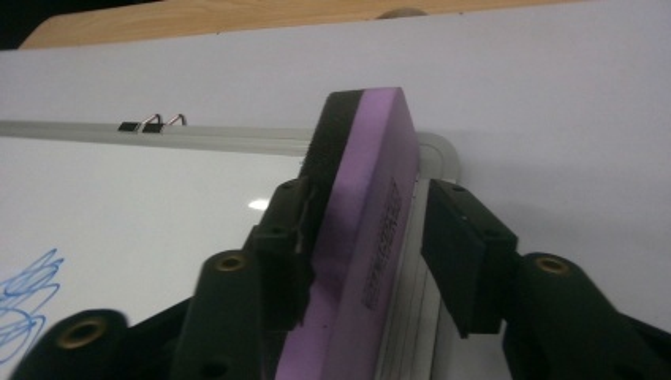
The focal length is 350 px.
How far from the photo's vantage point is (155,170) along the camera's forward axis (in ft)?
0.724

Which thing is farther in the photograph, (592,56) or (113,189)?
(113,189)

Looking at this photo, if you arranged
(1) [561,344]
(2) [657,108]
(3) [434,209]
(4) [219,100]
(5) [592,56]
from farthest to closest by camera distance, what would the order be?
(4) [219,100], (5) [592,56], (2) [657,108], (3) [434,209], (1) [561,344]

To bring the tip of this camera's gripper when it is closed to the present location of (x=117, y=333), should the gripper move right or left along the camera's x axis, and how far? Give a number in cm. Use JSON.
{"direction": "left", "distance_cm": 4.3}

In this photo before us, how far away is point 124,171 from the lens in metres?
0.229

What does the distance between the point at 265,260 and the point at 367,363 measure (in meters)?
0.071

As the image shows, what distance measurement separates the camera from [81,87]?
327 mm

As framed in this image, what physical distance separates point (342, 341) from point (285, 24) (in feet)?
0.873

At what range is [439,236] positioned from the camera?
0.300 feet

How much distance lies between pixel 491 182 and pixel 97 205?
0.237 metres

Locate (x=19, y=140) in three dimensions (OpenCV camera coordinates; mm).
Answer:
(-271, -43, 294)

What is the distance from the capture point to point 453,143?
0.176 m

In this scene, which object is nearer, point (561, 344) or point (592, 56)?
point (561, 344)

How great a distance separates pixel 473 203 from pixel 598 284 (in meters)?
0.083

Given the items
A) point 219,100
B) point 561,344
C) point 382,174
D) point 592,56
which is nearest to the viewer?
point 561,344

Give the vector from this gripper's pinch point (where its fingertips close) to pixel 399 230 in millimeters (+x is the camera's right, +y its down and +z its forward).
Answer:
(18, 10, 28)

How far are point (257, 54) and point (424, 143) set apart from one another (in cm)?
16.4

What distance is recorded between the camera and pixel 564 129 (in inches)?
6.34

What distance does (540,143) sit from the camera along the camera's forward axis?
0.529 feet

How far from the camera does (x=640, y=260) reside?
12.7cm

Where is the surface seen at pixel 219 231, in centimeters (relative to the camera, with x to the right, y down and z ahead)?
(-6.1, 2.2, 18.2)

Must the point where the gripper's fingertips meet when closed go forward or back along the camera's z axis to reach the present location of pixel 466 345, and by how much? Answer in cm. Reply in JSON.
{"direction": "forward", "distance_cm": 1.9}

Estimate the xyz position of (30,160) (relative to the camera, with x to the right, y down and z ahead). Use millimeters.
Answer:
(-244, -23, 273)

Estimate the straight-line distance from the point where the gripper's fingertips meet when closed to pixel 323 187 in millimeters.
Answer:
21

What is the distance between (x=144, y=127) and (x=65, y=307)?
122mm

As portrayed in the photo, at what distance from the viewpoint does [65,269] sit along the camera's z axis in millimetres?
204

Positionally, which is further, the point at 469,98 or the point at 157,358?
the point at 469,98
